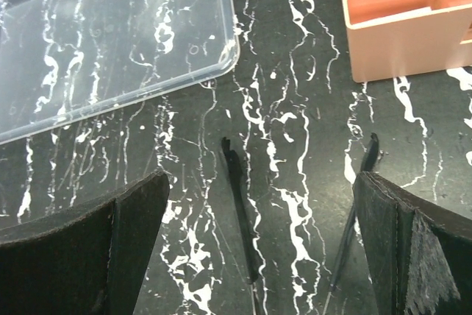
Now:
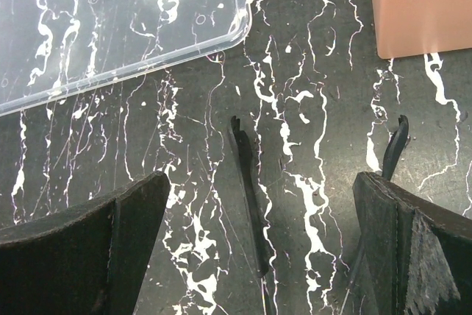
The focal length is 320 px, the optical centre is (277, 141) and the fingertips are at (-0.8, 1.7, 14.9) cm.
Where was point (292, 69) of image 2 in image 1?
[277, 93]
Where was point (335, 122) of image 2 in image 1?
[316, 140]
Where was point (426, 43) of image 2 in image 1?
[394, 68]
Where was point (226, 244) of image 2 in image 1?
[219, 255]
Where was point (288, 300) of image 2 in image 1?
[276, 305]
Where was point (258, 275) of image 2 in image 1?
[248, 282]
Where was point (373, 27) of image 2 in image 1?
[348, 54]
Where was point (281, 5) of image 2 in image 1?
[266, 36]
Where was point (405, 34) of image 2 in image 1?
[376, 60]
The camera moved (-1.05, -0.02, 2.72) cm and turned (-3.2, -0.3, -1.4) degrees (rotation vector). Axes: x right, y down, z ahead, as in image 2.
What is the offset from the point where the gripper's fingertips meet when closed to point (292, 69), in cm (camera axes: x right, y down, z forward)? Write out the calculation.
Match in image 1: (277, 93)
Lens distortion: small
Corrected for the turn = (277, 93) rotated by (3.2, 0.3, 1.4) degrees = (280, 75)
Shift in x = 280 - 292 = -12 px
Pixels from centre = 280 - 277 = 3 px
Depth = (focal length * move right - pixels from centre * move ahead) / shift = (320 * (-1.05) - 3 * 2.72) / (-12) = (-336 - 8.16) / (-12) = -344.16 / (-12) = 28.7 cm
Right of the camera = (x - centre x) * depth / focal length = (292 - 277) * 28.7 / 320 = 1.3 cm
Down from the camera = (y - centre y) * depth / focal length = (69 - 141) * 28.7 / 320 = -6.5 cm
Offset = (right, down, depth) - fingertips = (1.3, -6.5, 28.7) - (-0.8, 1.7, 14.9) = (2.1, -8.2, 13.8) cm
Would the fingertips close on that exact spot? no
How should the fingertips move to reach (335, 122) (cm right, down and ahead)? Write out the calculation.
Match in image 1: (316, 140)
Lens distortion: small
Corrected for the turn = (316, 140) rotated by (3.2, 0.3, 1.4) degrees = (318, 123)
Shift in x = 318 - 335 = -17 px
Pixels from centre = 318 - 277 = 41 px
Depth = (focal length * move right - pixels from centre * move ahead) / shift = (320 * (-1.05) - 41 * 2.72) / (-17) = (-336 - 111.52) / (-17) = -447.52 / (-17) = 26.3 cm
Right of the camera = (x - centre x) * depth / focal length = (335 - 277) * 26.3 / 320 = 4.8 cm
Down from the camera = (y - centre y) * depth / focal length = (122 - 141) * 26.3 / 320 = -1.6 cm
Offset = (right, down, depth) - fingertips = (4.8, -1.6, 26.3) - (-0.8, 1.7, 14.9) = (5.6, -3.3, 11.4) cm
Would the fingertips close on that exact spot? no
